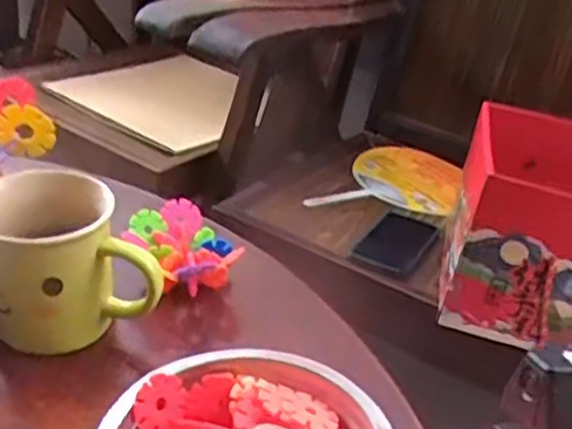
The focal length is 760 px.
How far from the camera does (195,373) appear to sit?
16.23 inches

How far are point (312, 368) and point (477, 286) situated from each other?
1.290 feet

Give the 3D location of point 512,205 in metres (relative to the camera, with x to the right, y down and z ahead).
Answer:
(0.219, -0.008, 0.720)

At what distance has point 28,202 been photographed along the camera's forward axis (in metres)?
0.46

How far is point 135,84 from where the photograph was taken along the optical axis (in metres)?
1.23

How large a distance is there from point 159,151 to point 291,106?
0.21 metres

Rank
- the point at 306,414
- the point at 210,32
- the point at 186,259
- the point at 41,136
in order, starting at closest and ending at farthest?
the point at 306,414
the point at 186,259
the point at 41,136
the point at 210,32

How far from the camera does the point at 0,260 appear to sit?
0.43m

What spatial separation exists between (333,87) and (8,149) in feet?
2.20

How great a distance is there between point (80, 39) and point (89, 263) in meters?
1.24

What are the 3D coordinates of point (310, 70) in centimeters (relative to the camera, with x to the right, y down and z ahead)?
(3.5, -21.0, 110.6)

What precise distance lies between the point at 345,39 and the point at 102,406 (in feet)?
2.48

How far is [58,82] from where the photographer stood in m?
1.22

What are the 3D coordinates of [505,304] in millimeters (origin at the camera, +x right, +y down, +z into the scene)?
(225, 92, 762)

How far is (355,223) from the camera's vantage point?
1.00 meters

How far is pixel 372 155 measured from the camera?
1.16 m

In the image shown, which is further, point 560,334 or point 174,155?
point 174,155

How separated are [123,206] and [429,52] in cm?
69.6

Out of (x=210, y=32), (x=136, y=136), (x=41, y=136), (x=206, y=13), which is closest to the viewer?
(x=41, y=136)

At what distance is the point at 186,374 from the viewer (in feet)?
1.34

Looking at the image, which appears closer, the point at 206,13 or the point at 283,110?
the point at 206,13

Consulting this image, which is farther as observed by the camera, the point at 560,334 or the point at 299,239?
the point at 299,239

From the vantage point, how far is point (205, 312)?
526mm
